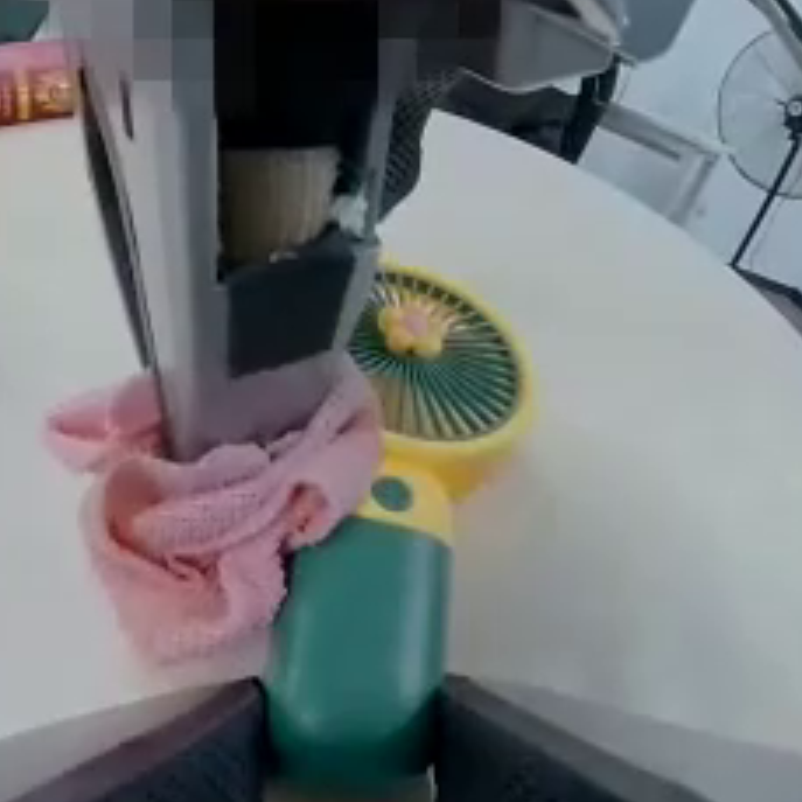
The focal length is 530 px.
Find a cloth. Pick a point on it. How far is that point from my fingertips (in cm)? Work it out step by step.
Where the fingertips would meet: pixel (378, 675), depth ≈ 11.0 cm
Cloth: pixel (208, 523), depth ≈ 10.0 cm
Ahead = object depth − fingertip depth = 10.0 − 11.0 = -1.0 cm
Right of the fingertips ≈ -3.4 cm
Down from the fingertips ≈ -3.5 cm
Distance = √(ahead² + right² + down²) = √((-1.0)² + (-3.4)² + (-3.5)²) = 5.0 cm
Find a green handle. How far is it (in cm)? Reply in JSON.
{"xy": [351, 656], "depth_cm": 8.1}
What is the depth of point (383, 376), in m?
0.113
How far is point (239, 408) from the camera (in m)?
0.091
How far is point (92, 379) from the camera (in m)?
0.176
